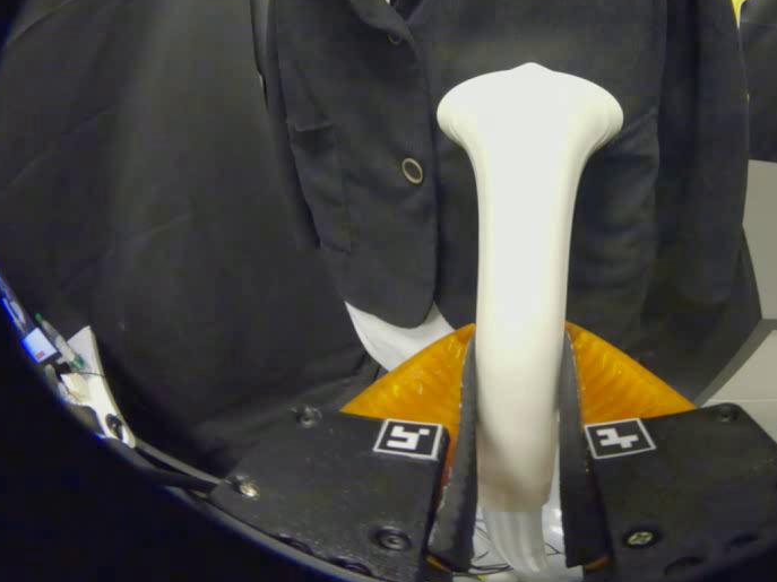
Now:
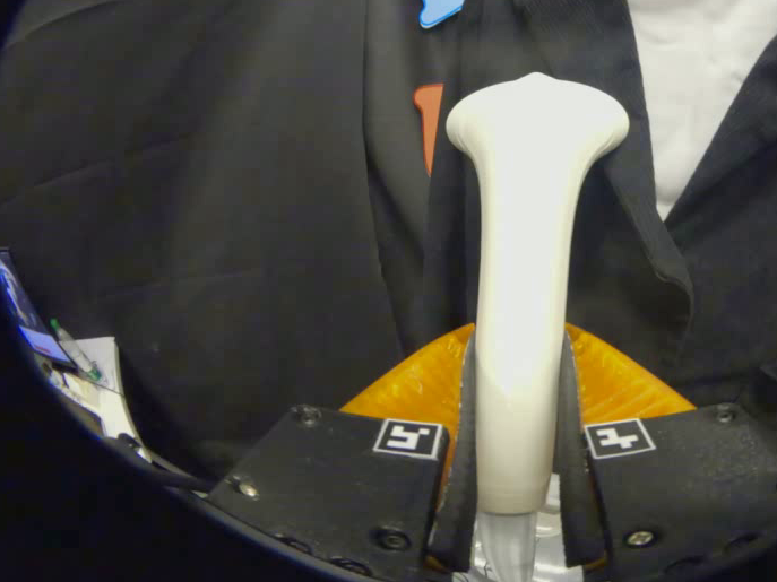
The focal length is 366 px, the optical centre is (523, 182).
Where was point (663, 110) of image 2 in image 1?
out of view
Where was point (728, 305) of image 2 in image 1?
[448, 55]
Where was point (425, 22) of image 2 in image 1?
out of view
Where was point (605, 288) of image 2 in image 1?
[354, 70]
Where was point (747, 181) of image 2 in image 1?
out of view
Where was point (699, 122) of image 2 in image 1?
out of view
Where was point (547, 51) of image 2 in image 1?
out of view
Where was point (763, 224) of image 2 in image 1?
out of view
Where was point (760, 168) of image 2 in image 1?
out of view
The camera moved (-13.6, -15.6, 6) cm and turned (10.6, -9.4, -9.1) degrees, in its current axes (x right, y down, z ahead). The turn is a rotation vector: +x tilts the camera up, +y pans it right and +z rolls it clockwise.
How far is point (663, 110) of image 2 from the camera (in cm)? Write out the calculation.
In image 1: out of view, so can't triangulate
Depth ≈ 21.9 cm
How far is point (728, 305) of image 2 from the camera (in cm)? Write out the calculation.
In image 1: (448, 55)
Lens distortion: too large to triangulate
Depth ≈ 20.2 cm
